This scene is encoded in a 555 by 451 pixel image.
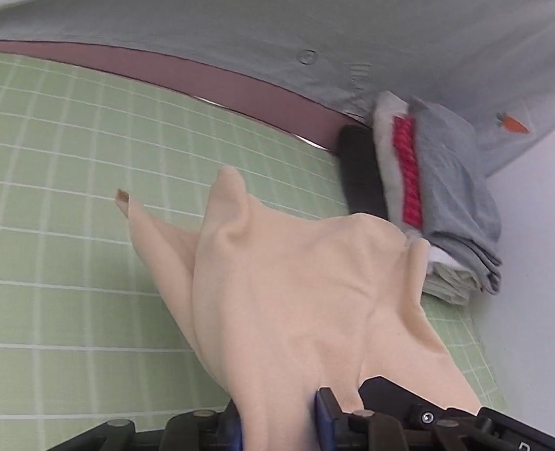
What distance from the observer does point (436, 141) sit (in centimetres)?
53.4

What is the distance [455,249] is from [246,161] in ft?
0.981

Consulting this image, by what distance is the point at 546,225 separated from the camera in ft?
1.918

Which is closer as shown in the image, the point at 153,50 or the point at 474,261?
the point at 153,50

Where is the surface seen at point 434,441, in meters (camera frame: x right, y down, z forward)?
(0.040, 0.052, 0.079)

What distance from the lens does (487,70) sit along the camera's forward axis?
0.584m

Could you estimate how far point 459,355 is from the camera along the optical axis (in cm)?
52.7

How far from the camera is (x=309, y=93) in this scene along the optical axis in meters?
0.599

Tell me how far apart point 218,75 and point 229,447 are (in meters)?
0.513

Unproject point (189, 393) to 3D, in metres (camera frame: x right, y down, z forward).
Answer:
(-0.062, 0.113, 0.242)

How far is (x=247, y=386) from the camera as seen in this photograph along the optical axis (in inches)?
4.75

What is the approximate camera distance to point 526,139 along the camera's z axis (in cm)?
63.3

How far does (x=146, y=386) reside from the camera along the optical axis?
0.226m

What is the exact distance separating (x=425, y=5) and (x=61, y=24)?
18.92 inches

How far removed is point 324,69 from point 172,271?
505mm

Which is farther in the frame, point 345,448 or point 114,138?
point 114,138

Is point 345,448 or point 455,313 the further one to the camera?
point 455,313

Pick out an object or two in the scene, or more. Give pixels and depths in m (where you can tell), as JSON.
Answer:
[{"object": "peach-coloured garment", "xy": [285, 291]}, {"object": "green checked mat", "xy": [0, 239], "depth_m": 0.219}]
